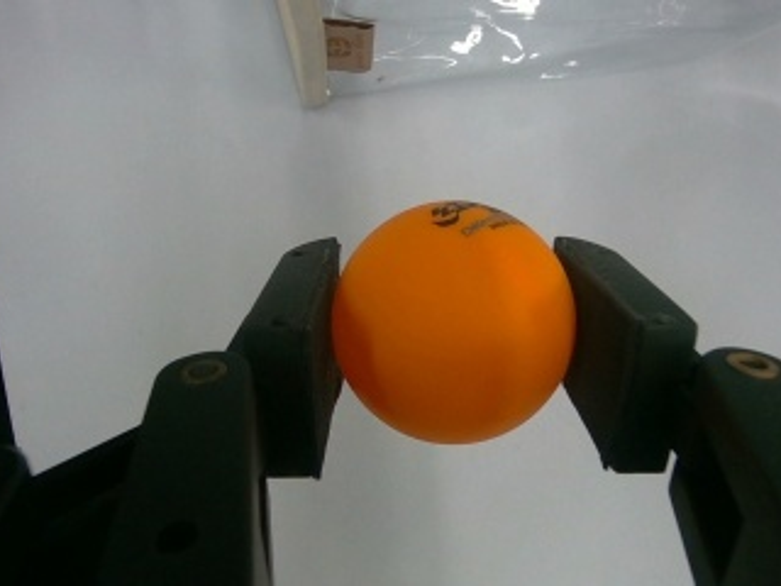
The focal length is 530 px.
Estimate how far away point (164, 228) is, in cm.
24.4
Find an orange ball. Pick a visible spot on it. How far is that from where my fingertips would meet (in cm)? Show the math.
Where the fingertips would meet: at (451, 323), depth ≈ 11.2 cm
Orange ball: at (455, 308), depth ≈ 8.5 cm
Forward = object depth - fingertip depth = 8.5 - 11.2 = -2.7 cm
Right of the fingertips ≈ -0.1 cm
Down from the fingertips ≈ -0.4 cm
Distance = sqrt(forward^2 + right^2 + down^2) = sqrt((-2.7)^2 + (-0.1)^2 + (-0.4)^2) = 2.7 cm
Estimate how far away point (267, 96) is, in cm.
24.1
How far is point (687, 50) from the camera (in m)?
0.234
